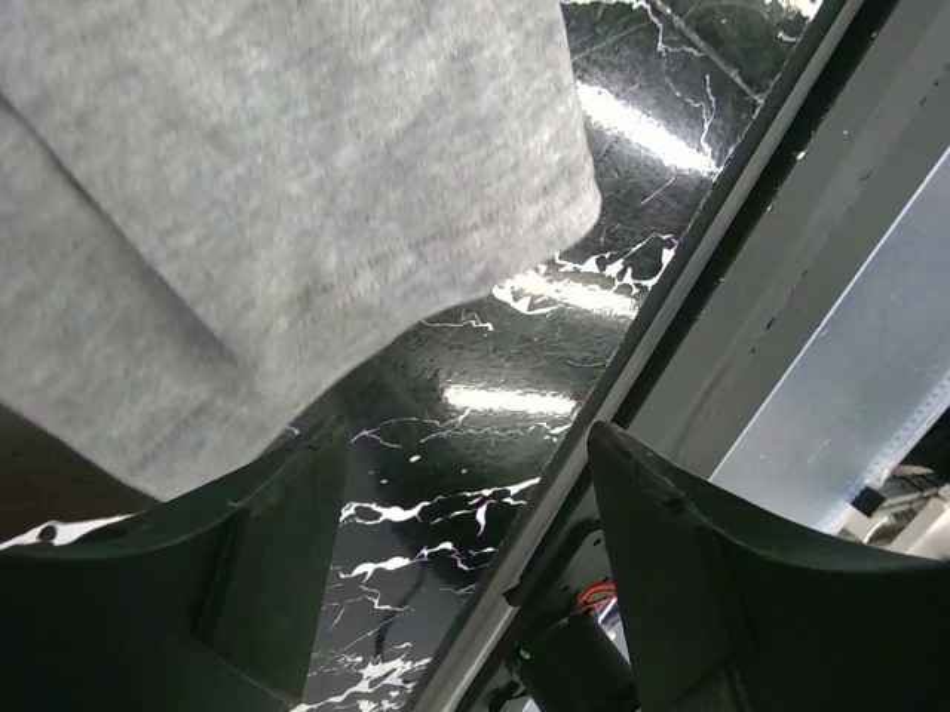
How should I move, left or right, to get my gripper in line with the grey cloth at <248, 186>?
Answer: left
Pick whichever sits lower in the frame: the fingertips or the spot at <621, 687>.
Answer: the spot at <621, 687>
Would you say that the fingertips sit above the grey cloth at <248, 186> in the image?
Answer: no
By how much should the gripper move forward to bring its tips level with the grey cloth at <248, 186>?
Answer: about 45 mm
